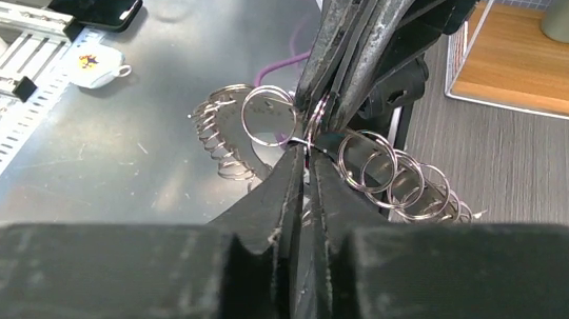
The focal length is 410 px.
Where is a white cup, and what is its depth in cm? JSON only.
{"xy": [96, 63], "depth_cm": 56.3}
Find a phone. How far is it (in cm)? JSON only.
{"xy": [108, 11], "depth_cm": 63.2}
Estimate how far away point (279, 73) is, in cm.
59.3
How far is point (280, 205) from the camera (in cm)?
9.3
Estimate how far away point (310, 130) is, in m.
0.131
